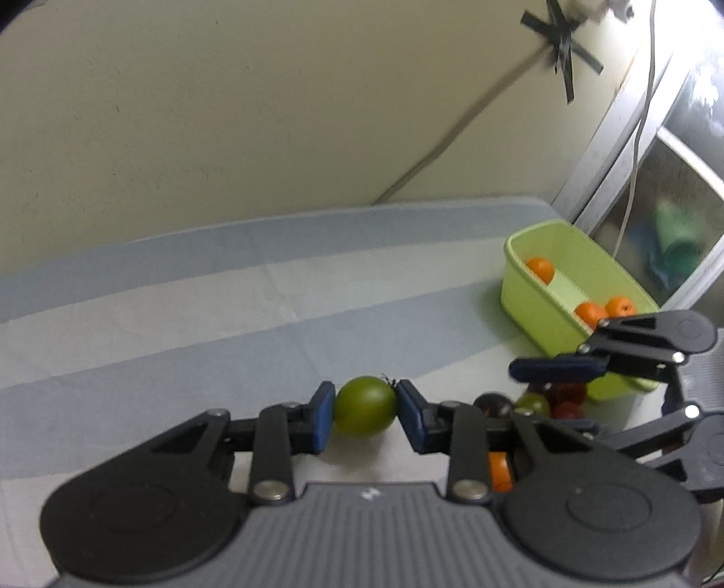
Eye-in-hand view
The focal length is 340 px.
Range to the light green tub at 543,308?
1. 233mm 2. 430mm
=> 1
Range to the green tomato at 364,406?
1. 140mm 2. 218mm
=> 1
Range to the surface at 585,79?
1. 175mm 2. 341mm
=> 2
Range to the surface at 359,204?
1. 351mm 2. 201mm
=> 1
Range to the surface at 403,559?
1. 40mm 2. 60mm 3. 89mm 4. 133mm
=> 1
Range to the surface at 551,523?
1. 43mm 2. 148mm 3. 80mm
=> 1
